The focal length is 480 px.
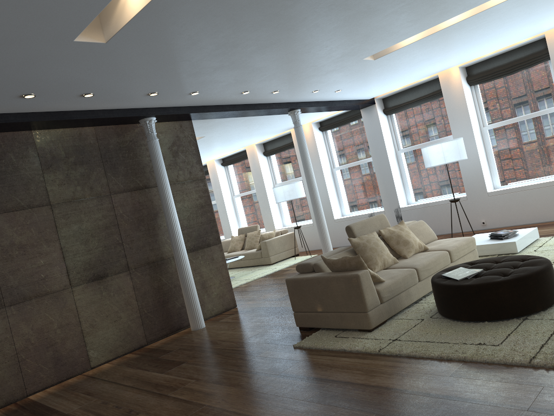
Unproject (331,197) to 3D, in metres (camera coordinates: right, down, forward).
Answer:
(1.30, -0.25, 11.35)

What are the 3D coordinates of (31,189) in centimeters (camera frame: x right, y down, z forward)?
(-283, -22, 553)

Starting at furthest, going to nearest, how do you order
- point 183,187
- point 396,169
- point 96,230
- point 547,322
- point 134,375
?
point 396,169 > point 183,187 > point 96,230 > point 134,375 > point 547,322

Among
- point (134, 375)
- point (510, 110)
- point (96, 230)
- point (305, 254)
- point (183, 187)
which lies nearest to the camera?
point (134, 375)

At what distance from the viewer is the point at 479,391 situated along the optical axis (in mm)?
2957

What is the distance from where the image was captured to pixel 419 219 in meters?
9.76

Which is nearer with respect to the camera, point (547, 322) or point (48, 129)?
point (547, 322)

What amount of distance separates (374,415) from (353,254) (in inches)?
103

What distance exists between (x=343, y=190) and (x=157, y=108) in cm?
601

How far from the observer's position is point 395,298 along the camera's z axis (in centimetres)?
485

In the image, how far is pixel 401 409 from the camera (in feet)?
9.74

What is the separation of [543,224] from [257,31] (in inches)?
241

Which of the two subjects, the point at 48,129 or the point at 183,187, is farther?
the point at 183,187

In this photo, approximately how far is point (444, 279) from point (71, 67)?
3.88 m

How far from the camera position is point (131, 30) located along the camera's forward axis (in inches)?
148

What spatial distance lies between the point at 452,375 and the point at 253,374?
1.72 metres

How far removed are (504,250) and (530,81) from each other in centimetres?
357

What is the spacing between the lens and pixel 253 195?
44.7ft

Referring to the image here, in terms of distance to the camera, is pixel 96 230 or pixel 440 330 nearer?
pixel 440 330

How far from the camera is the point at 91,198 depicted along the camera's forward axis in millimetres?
5993

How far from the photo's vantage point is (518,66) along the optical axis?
8179mm

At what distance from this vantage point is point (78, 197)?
5883 mm

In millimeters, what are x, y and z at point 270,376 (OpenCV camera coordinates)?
(-57, 1425, 4058)
